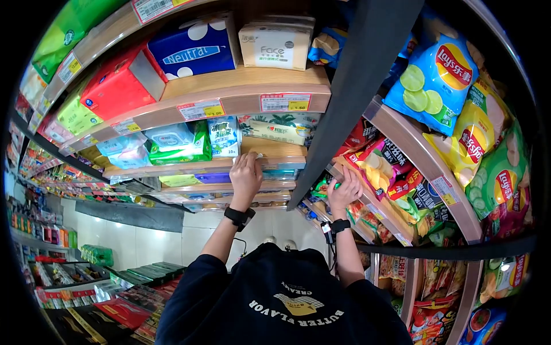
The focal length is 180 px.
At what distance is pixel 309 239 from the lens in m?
1.31

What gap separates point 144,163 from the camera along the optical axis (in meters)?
0.42

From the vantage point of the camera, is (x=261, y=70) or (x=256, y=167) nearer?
(x=261, y=70)

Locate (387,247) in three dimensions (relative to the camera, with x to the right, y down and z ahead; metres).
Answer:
(0.387, 0.245, 0.478)

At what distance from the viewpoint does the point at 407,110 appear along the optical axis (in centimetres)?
18.1

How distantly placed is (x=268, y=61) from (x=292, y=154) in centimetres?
27.0

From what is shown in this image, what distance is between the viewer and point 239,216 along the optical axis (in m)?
0.40

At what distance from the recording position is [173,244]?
1.25 meters

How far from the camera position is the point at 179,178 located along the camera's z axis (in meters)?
0.60

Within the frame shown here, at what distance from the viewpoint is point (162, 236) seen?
1.27 metres

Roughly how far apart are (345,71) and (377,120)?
0.339 feet

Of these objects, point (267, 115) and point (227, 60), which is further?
point (267, 115)

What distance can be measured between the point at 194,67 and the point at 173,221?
1430 mm

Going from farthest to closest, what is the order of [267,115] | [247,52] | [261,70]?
1. [267,115]
2. [261,70]
3. [247,52]

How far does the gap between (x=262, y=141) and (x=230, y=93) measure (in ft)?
0.86

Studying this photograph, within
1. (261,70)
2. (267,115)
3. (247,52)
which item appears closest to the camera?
(247,52)

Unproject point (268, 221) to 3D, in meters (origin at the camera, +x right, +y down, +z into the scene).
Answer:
(-0.045, 0.341, 1.306)

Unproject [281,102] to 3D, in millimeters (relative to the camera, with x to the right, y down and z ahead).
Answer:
(9, -102, 232)

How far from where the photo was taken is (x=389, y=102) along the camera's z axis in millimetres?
194

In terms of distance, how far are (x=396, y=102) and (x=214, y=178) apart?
595mm

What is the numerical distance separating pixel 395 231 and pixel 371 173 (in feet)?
0.64

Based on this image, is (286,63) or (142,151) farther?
(142,151)

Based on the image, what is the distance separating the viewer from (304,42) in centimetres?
19.0
